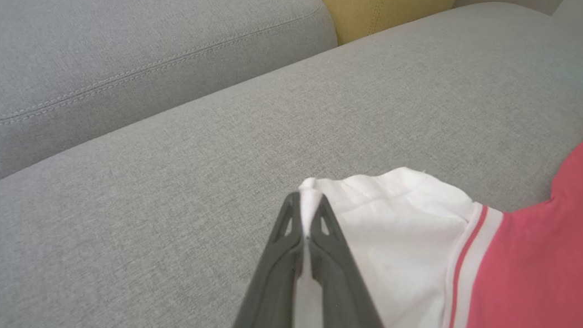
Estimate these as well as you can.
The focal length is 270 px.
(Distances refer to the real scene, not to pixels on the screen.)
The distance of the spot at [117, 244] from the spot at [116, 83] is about 243 mm.
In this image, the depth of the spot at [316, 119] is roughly 233 mm.
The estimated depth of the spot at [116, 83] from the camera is 331 mm.
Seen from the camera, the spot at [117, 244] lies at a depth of 163 mm.
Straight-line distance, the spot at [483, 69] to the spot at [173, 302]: 357 mm.
